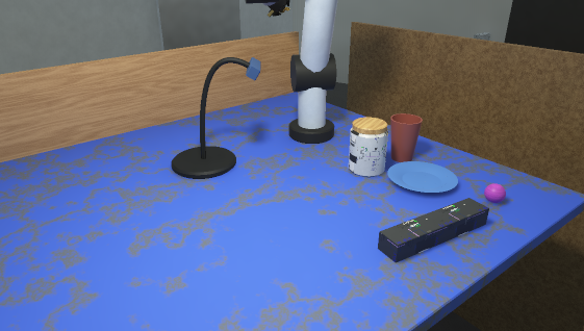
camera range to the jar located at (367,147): 38.5 in.
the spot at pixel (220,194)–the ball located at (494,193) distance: 22.4 in.
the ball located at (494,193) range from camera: 35.3 in.
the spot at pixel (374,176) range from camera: 40.1 in.
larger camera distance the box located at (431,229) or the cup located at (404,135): The cup.
